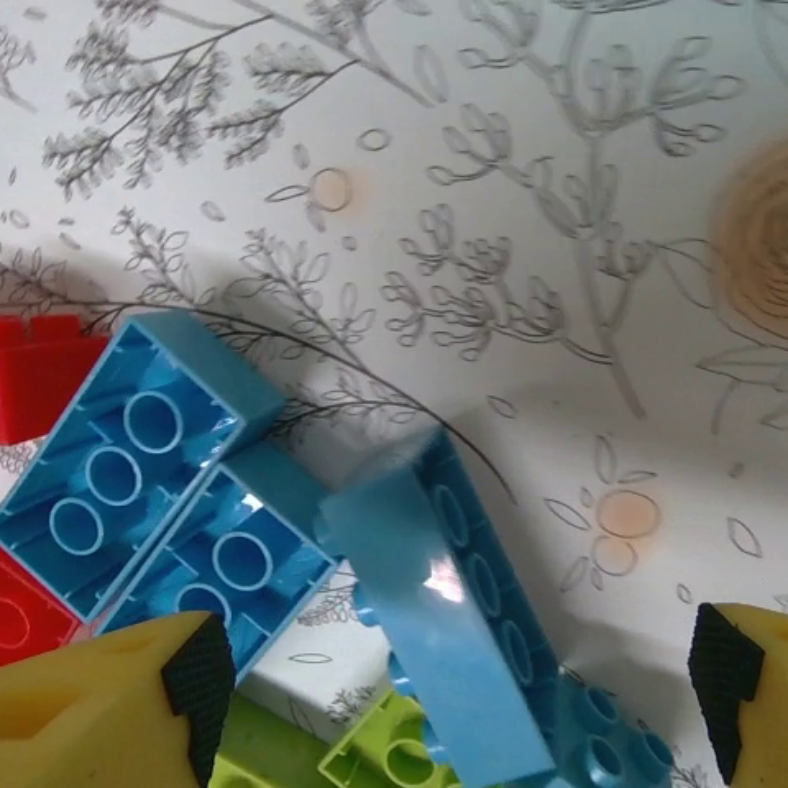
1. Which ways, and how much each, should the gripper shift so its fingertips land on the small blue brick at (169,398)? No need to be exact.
6 centimeters to the left; 2 centimeters up; 5 centimeters forward
